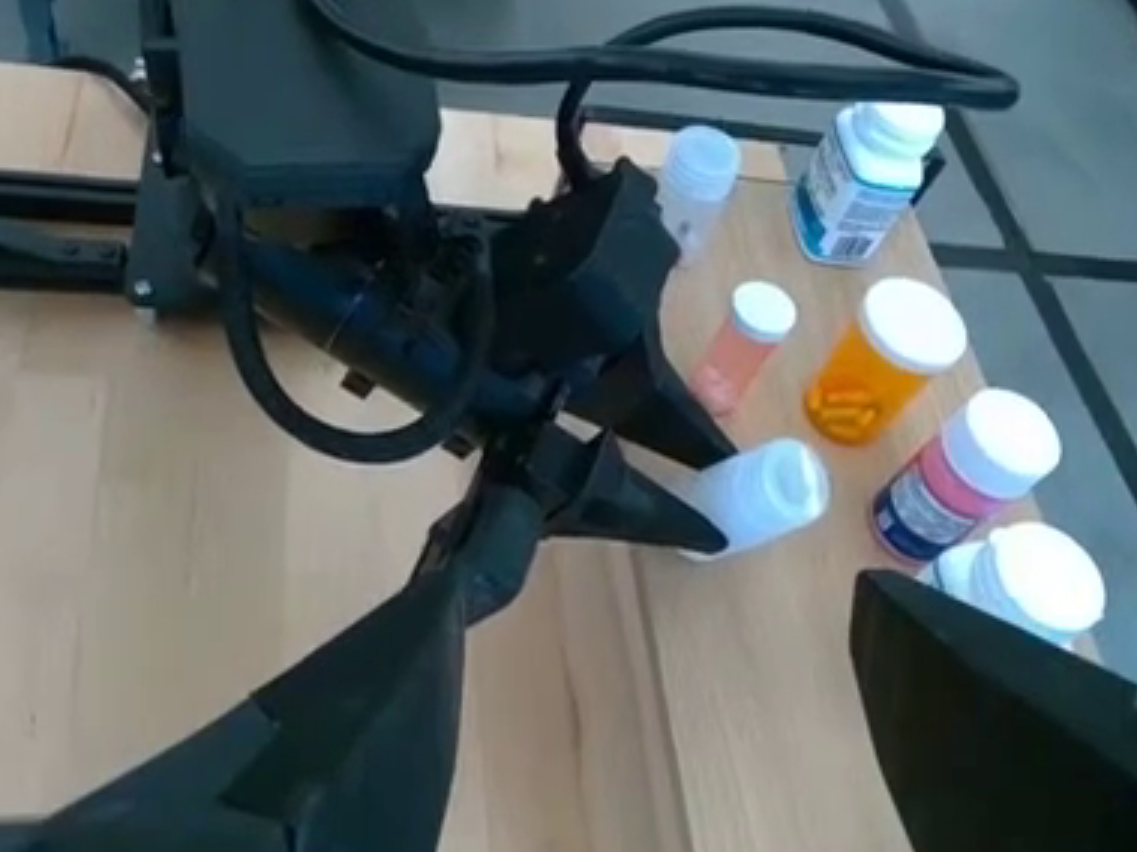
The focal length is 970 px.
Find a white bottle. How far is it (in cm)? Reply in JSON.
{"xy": [856, 190], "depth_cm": 44.8}
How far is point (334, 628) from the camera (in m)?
0.487
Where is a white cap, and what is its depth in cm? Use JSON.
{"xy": [910, 319], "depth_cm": 38.8}
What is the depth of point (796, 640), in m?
0.373
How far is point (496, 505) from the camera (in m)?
0.290
